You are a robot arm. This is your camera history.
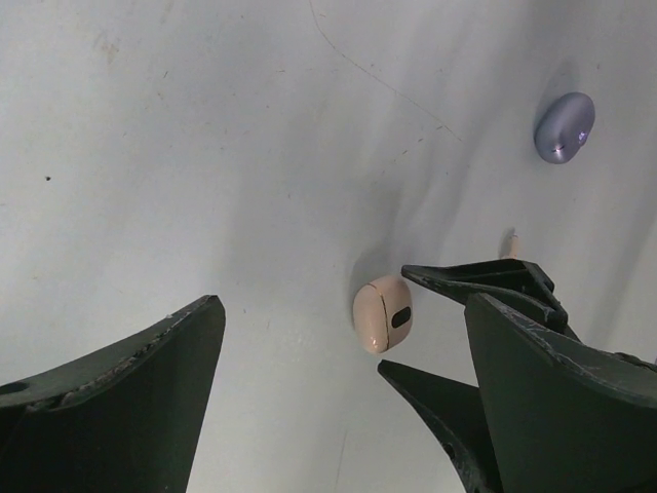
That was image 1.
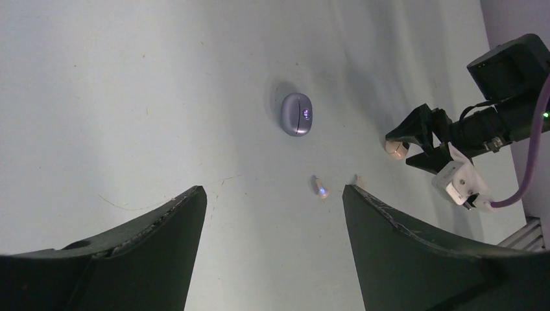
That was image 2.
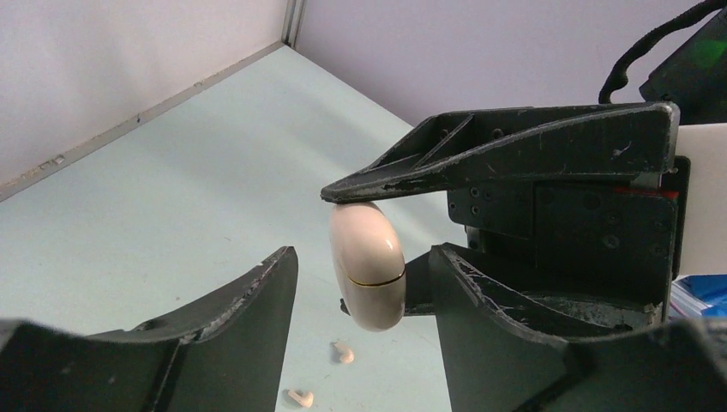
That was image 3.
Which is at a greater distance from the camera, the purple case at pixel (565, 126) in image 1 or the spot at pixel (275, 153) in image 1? The purple case at pixel (565, 126) in image 1 is deeper.
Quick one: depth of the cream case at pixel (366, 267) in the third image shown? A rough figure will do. Looks like 0.13 meters.
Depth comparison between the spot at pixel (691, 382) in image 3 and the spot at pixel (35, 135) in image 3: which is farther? The spot at pixel (35, 135) in image 3 is deeper.
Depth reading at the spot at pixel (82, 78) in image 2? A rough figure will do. Its depth is about 0.30 meters.
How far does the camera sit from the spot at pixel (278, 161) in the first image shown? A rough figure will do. Its depth is about 0.25 meters.
